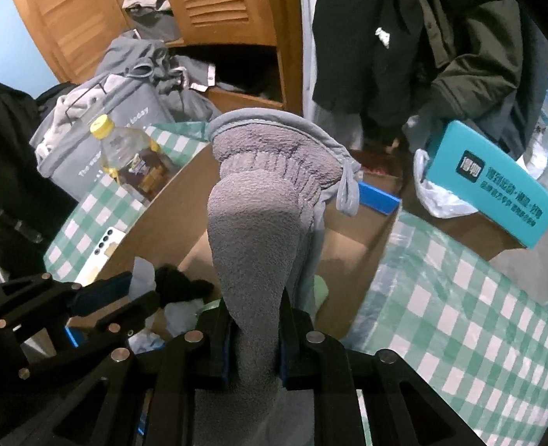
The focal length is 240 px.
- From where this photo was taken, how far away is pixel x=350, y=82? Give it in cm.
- 41cm from the camera.
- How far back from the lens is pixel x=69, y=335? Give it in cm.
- About 16cm from the camera.
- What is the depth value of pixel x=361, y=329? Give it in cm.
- Its depth is about 24cm.
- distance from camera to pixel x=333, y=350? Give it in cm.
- Approximately 7cm.
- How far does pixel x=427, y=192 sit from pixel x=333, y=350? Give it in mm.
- Close to 445mm.
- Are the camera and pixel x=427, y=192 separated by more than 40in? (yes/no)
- no
